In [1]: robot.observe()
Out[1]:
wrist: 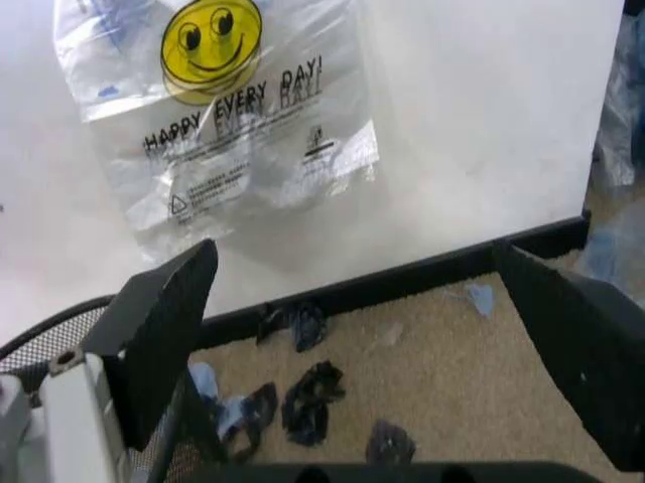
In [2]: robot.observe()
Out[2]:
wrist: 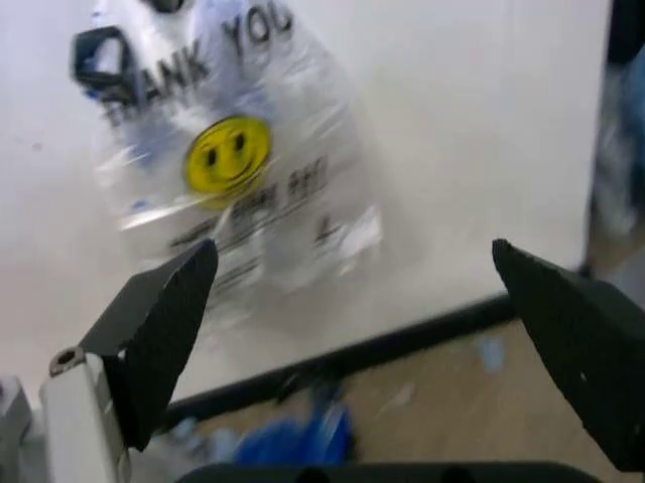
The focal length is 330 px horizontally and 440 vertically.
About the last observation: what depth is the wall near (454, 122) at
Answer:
approx. 44.1cm
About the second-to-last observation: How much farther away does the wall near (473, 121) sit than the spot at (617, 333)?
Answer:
approx. 37.7cm
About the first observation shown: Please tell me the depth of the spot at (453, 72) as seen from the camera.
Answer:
approx. 41.9cm
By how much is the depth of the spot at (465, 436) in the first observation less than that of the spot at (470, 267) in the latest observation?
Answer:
12.8cm
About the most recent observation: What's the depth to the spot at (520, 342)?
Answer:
approx. 54.0cm
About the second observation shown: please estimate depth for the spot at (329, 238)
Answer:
approx. 45.7cm
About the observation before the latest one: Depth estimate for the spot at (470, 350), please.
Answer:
approx. 47.7cm
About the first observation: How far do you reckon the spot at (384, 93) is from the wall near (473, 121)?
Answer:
approx. 13.1cm
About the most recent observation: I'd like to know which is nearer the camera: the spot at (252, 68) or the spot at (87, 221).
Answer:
the spot at (252, 68)
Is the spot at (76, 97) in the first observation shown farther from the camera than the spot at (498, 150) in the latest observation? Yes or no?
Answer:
no
